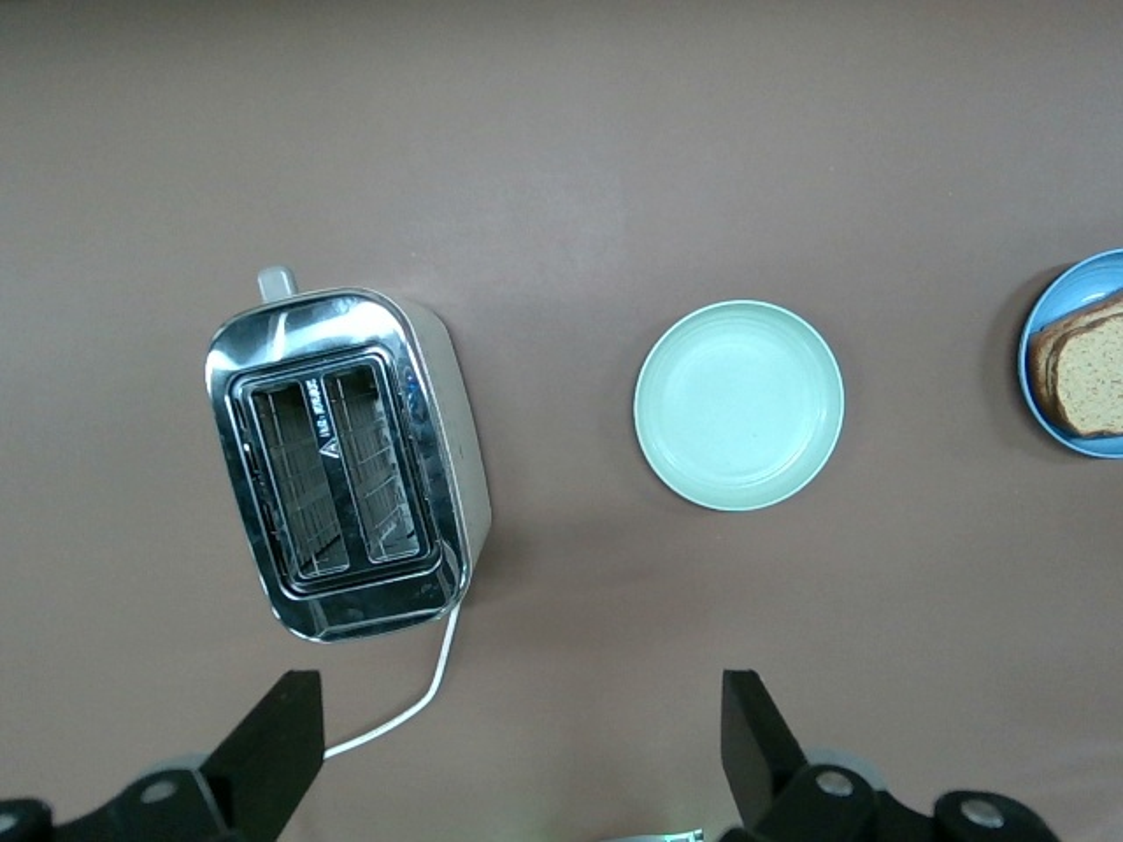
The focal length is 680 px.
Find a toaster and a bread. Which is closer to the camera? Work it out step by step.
Toaster: pixel (337, 386), depth ≈ 48.4 cm
Bread: pixel (1085, 363), depth ≈ 63.5 cm
Depths: 48.4 < 63.5
Closer: toaster
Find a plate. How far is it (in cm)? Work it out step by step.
Pixel: (739, 390)
Edges: (634, 405), (843, 405)
Size in pixels = 843 - 634 = 209 px
Physical size ≈ 19.8 cm
Distance = focal length × physical size / size in pixels = 680 × 19.8 / 209 = 64.4 cm
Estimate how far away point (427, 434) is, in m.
0.47
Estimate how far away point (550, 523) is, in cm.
67.2
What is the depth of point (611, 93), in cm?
62.4
